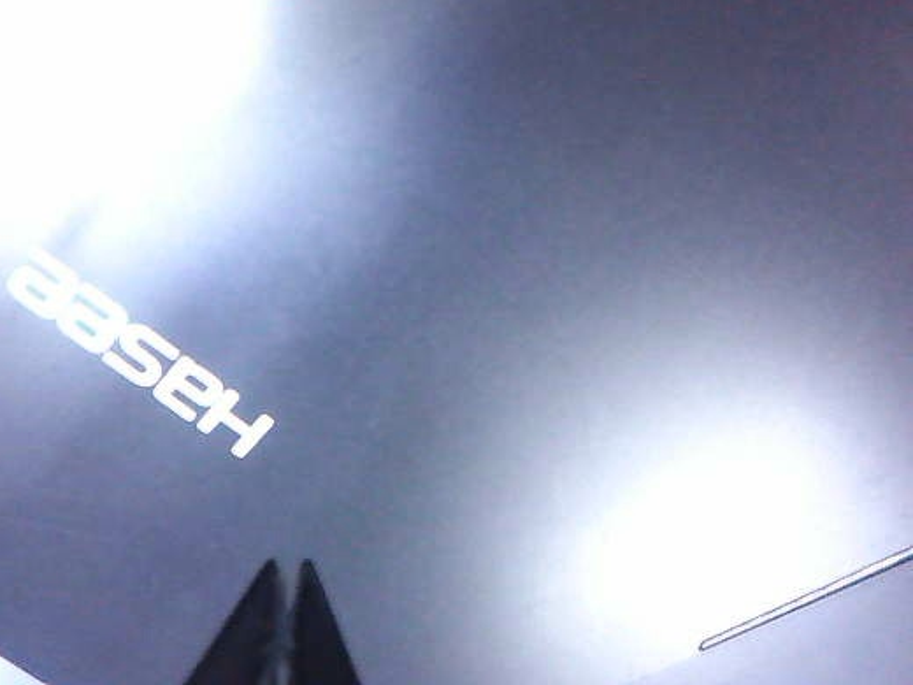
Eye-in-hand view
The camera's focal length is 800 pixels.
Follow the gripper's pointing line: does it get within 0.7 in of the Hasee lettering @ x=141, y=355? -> no
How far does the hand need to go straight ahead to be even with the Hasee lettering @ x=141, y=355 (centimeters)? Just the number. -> 4.3
